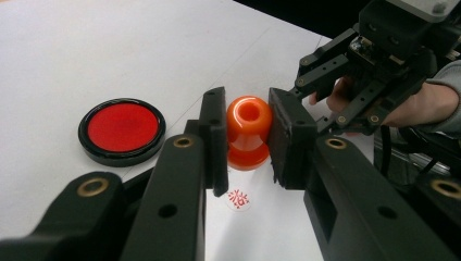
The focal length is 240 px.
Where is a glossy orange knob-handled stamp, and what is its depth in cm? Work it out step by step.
Location: (248, 110)
Edges: (248, 96), (248, 170)
Span in the image = 170 - 96 = 74 px
Actual span: about 3.3 cm
Distance = focal length * actual span / span in the image = 240 * 3.3 / 74 = 10.7 cm
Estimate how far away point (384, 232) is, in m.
0.045
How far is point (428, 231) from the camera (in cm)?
4.5
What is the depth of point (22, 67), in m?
0.234
